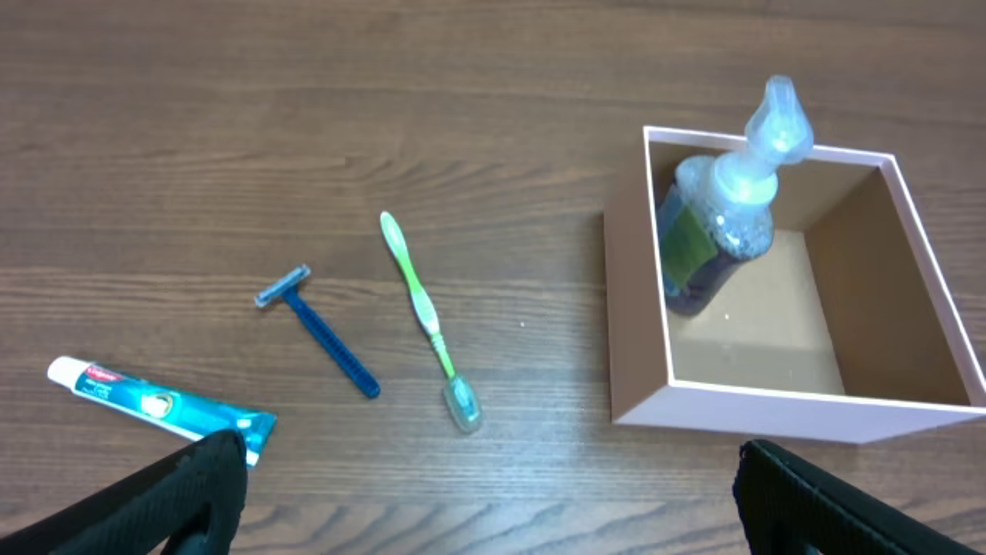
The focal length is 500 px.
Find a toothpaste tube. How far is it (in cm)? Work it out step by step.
Pixel: (190, 415)
Edges: (61, 358), (265, 441)
Size in the image = √((265 − 61)² + (441 − 358)²) = 220 px
Physical size ≈ 14.4 cm
Depth = focal length × physical size ÷ size in the image = 500 × 14.4 ÷ 220 = 32.7 cm
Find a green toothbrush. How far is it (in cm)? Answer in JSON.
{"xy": [459, 395], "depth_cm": 33.1}
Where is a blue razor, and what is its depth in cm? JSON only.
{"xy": [282, 290], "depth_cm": 36.3}
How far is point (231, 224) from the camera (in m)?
0.40
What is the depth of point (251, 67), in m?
0.48
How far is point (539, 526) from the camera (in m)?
0.32
